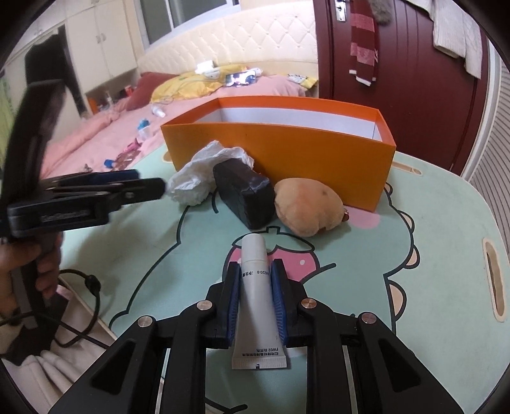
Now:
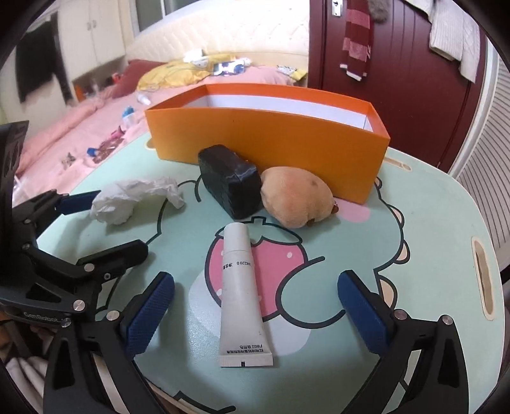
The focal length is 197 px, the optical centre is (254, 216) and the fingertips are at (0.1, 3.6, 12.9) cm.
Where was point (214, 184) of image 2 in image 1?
[230, 197]
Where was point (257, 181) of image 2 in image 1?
[271, 193]
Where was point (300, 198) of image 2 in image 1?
[311, 208]
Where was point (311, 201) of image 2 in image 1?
[322, 210]
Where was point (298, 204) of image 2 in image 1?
[310, 214]
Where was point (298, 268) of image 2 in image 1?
[310, 274]
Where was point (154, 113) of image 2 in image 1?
[170, 128]
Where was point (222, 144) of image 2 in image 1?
[236, 158]
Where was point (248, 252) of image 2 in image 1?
[264, 261]
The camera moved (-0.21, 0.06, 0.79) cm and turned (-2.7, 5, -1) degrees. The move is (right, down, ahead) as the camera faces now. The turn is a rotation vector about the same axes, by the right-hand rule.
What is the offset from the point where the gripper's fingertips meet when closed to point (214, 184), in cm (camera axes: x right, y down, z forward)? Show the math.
Match in image 1: (230, 197)
Lens distortion: small
With the camera's turn undone = (230, 197) rotated by (2.7, -5, 1) degrees = (213, 187)
Parallax in y = 187 - 184 = 3 px, too small to triangulate
Estimated depth ≈ 14.7 cm
Right of the camera = (x - centre x) * depth / focal length = (214 - 254) * 14.7 / 197 = -3.0 cm
Down from the camera = (y - centre y) * depth / focal length = (184 - 216) * 14.7 / 197 = -2.4 cm
Offset = (right, down, depth) - fingertips = (-3.0, -2.4, 14.7) - (0.1, 3.6, 12.9) = (-3.1, -6.0, 1.8) cm
Would the fingertips close on that exact spot? no
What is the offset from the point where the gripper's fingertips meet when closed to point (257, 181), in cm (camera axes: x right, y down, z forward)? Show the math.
Match in image 1: (271, 193)
Lens distortion: small
With the camera's turn undone = (271, 193) rotated by (2.7, -5, 1) degrees = (254, 184)
Parallax in x = 254 - 257 = -3 px, too small to triangulate
Estimated depth ≈ 13.4 cm
Right of the camera = (x - centre x) * depth / focal length = (257 - 254) * 13.4 / 197 = 0.2 cm
Down from the camera = (y - centre y) * depth / focal length = (181 - 216) * 13.4 / 197 = -2.4 cm
Offset = (right, down, depth) - fingertips = (0.2, -2.4, 13.4) - (0.1, 3.6, 12.9) = (0.1, -6.0, 0.5) cm
Would the fingertips close on that exact spot? no
